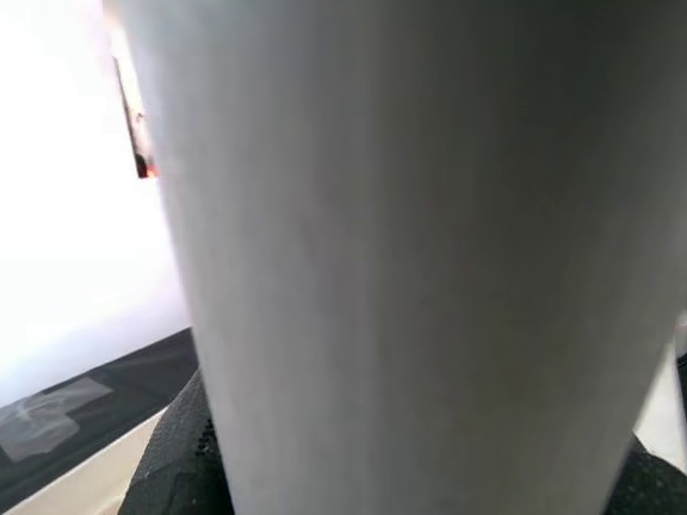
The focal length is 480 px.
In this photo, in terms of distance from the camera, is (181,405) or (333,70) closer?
(333,70)

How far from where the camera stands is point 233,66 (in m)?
0.04

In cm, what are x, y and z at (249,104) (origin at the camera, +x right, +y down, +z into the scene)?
(-0.9, -1.4, 4.4)

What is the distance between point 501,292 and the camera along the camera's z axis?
46 mm

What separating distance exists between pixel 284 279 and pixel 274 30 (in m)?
0.02

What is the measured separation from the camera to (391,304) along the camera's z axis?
47 millimetres

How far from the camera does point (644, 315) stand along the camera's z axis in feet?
0.17

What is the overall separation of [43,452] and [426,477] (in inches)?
24.12

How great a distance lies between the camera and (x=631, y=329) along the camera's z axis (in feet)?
0.17

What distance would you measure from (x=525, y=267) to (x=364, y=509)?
0.04 m

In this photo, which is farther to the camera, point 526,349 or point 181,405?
point 181,405

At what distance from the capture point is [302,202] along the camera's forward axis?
4.5 centimetres

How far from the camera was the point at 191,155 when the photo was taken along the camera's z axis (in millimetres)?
50

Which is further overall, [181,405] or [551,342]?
[181,405]

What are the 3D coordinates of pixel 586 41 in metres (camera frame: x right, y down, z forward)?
(0.020, -0.017, 0.039)

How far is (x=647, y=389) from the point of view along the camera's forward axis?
6.2 centimetres

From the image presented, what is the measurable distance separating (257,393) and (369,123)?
34mm

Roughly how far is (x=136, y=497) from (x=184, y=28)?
5.6 centimetres

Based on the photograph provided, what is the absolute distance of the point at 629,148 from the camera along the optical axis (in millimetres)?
43

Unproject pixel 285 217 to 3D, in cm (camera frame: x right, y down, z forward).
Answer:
(-0.6, -0.4, 4.6)
